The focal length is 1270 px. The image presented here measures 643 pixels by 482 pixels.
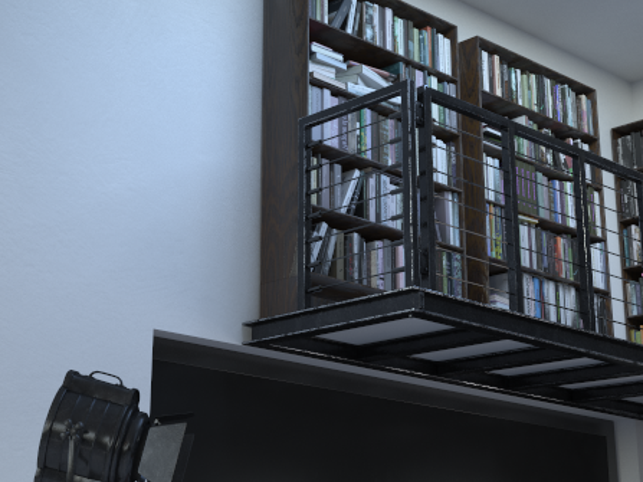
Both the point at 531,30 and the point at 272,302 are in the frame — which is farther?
the point at 531,30

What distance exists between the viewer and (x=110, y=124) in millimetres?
5045

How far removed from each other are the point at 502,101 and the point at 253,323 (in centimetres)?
201

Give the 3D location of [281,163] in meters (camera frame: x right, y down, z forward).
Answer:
(-0.18, -0.34, 5.50)

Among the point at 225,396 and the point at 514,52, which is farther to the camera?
the point at 514,52

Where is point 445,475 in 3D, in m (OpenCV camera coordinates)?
(0.59, 1.12, 6.25)

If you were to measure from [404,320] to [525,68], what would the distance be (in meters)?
2.18

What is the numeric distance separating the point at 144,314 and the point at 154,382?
30 cm

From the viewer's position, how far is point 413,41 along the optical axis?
20.2 ft

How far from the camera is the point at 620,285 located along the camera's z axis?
7483 mm

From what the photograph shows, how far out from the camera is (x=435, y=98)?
5047 mm

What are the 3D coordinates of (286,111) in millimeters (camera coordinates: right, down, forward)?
(-152, -565, 5539)

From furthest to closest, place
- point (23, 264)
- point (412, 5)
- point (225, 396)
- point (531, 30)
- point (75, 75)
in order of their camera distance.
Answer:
point (531, 30)
point (412, 5)
point (225, 396)
point (75, 75)
point (23, 264)

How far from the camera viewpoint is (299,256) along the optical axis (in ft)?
17.1

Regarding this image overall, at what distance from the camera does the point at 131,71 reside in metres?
5.18

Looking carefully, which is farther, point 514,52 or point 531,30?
point 531,30

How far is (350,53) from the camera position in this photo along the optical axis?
5943 millimetres

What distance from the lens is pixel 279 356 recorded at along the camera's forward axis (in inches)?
218

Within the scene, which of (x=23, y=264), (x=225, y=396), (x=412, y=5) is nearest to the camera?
(x=23, y=264)

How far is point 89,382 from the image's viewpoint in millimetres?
3946

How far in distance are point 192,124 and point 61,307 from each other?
1.07 meters

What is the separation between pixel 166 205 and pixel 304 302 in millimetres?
688

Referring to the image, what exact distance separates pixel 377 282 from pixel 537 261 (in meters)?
1.18
